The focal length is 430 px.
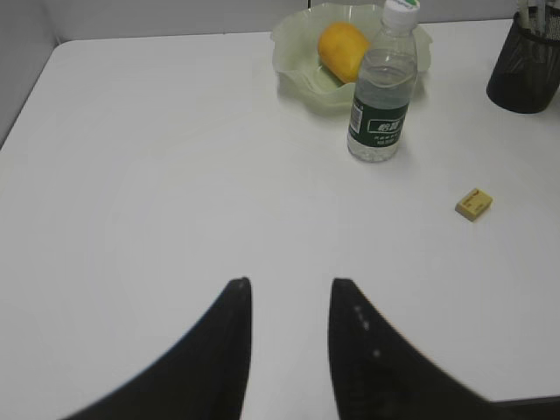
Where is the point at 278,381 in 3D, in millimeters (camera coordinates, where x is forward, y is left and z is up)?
(334, 1, -144)

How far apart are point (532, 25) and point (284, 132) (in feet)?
1.061

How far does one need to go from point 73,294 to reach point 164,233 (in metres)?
0.096

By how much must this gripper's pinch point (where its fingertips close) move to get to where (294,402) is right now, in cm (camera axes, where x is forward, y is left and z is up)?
(20.5, -0.8, -12.0)

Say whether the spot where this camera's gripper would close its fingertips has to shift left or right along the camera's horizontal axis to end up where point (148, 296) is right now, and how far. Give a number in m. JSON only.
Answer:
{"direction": "left", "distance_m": 0.119}

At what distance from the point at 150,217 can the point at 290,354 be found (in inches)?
7.86

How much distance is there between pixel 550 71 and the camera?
50.4 centimetres

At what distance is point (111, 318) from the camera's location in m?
0.369

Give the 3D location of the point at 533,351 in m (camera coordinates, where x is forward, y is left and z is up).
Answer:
(0.348, -0.203, -0.125)

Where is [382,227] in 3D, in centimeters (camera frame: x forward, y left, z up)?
(43.1, -10.3, -3.2)

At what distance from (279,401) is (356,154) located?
0.901 feet

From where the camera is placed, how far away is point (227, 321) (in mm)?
92

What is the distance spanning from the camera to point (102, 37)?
67.0 cm

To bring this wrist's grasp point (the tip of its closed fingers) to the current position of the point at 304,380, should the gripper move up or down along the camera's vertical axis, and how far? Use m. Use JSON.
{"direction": "down", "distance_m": 0.108}

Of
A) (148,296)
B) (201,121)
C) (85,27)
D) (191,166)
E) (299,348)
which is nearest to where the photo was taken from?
(299,348)

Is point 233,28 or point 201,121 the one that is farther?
point 233,28

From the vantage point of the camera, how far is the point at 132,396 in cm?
6.6

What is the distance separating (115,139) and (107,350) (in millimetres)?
263

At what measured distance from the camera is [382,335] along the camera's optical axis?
8.7 cm

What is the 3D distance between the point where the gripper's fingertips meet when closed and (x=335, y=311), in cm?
2.0

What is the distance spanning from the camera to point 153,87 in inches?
23.25

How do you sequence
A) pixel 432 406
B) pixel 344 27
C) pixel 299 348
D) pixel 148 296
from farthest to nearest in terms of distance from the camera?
1. pixel 344 27
2. pixel 148 296
3. pixel 299 348
4. pixel 432 406

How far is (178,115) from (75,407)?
0.346 metres

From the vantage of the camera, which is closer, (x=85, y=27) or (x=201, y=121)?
(x=201, y=121)

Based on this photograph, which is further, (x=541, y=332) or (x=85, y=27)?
(x=85, y=27)

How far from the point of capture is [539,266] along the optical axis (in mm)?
400

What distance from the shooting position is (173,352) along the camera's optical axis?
81mm
